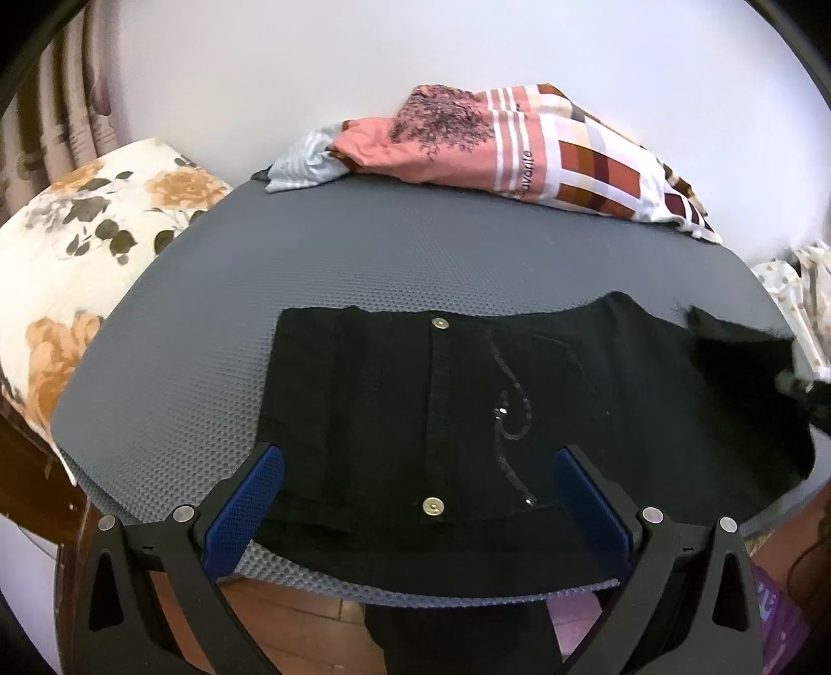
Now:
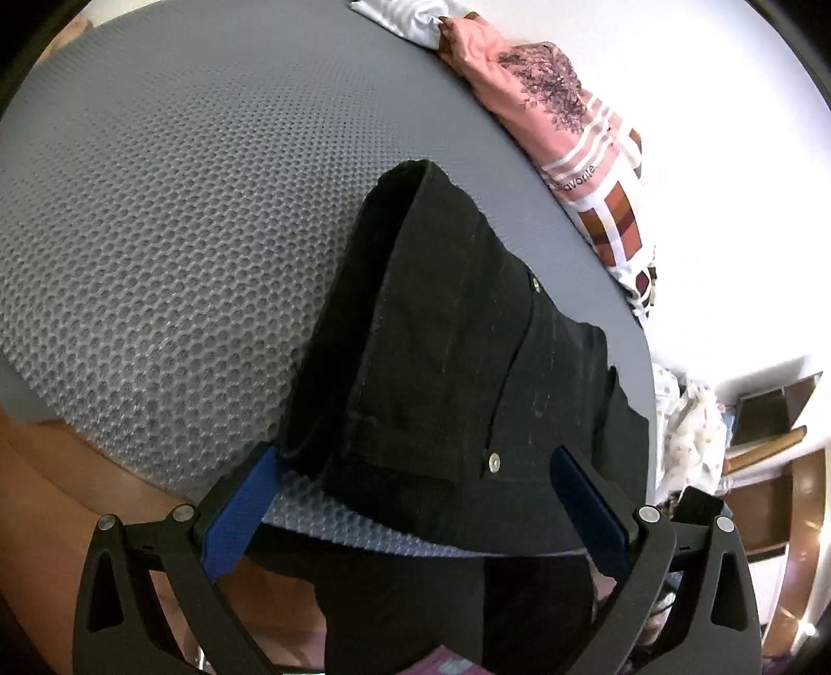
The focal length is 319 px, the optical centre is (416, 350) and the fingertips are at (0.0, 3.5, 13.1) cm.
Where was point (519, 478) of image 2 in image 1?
[497, 510]
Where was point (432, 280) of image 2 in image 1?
[296, 393]
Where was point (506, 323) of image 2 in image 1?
[394, 383]
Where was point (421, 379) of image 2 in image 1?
[303, 460]
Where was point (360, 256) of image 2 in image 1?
[264, 399]
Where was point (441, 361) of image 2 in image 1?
[319, 444]
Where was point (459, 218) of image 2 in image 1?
[313, 336]
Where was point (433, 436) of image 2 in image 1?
[316, 500]
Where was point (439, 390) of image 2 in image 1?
[323, 465]
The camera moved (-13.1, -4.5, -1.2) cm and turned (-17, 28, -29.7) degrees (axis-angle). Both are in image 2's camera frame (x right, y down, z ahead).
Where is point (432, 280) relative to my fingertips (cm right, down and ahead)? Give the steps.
In image 1: (296, 393)
Lens distortion: small
Without the rotation = (296, 393) rotated by (17, -28, 29.7) degrees = (71, 147)
Parallax in x = 71 − 432 = -361 px
Pixels from centre = 71 − 416 = -345 px
Depth = (focal length × move right − pixels from centre × move ahead) ÷ parallax = (319 × (-13.1) − (-345) × (-1.2)) ÷ (-361) = (-4178.9 − 414) ÷ (-361) = -4592.9 ÷ (-361) = 12.7 cm
Right of the camera = (x − centre x) × depth ÷ focal length = (432 − 416) × 12.7 ÷ 319 = 0.6 cm
Down from the camera = (y − centre y) × depth ÷ focal length = (280 − 350) × 12.7 ÷ 319 = -2.8 cm
Offset = (right, down, depth) − fingertips = (0.6, -2.8, 12.7) − (0.0, 3.5, 13.1) = (0.6, -6.3, -0.4) cm
Would closing now pinch that exact spot? no
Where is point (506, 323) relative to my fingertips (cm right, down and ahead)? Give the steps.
In image 1: (394, 383)
Lens distortion: small
Without the rotation = (394, 383) rotated by (17, -28, 29.7) degrees = (232, 222)
Parallax in x = 232 − 506 = -274 px
Pixels from centre = 232 − 416 = -184 px
Depth = (focal length × move right − pixels from centre × move ahead) ÷ parallax = (319 × (-13.1) − (-184) × (-1.2)) ÷ (-274) = (-4178.9 − 220.8) ÷ (-274) = -4399.7 ÷ (-274) = 16.1 cm
Right of the camera ≈ 4.7 cm
Down from the camera ≈ -1.4 cm
Offset = (right, down, depth) − fingertips = (4.7, -1.4, 16.1) − (0.0, 3.5, 13.1) = (4.7, -4.9, 3.0) cm
Would closing now pinch that exact spot? no
